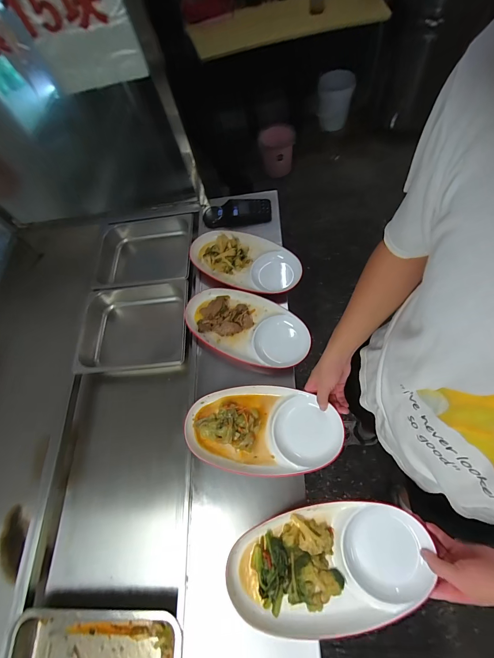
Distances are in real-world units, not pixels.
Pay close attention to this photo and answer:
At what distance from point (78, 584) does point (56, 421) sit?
0.597 m

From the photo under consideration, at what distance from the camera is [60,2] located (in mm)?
574

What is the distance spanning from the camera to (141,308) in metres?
0.912

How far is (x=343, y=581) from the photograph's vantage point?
1.577 ft

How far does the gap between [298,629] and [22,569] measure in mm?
597

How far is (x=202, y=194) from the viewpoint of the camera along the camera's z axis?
3.132 ft

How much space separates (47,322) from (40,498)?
686 millimetres

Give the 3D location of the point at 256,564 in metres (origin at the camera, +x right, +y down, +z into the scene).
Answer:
(0.017, 0.415, 0.515)

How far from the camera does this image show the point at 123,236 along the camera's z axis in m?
1.018

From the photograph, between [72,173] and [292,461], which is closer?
[292,461]

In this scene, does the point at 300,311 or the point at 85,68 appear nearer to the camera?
the point at 85,68

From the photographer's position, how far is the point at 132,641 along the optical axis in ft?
1.883

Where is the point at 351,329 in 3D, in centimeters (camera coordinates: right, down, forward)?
(19.2, 0.0, 53.2)

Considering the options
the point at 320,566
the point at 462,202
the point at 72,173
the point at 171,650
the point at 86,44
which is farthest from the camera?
the point at 72,173

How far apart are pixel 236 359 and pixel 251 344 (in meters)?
0.053

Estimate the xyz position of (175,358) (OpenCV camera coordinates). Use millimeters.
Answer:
(-186, 76, 758)

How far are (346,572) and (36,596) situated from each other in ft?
2.122

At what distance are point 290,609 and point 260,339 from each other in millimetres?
507

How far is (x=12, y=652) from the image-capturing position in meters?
0.584

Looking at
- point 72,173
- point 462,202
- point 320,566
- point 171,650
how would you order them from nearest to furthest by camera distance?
point 462,202 < point 320,566 < point 171,650 < point 72,173

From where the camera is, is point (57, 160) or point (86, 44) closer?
point (86, 44)

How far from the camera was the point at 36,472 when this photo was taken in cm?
82.5

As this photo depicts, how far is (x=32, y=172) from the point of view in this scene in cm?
131.4
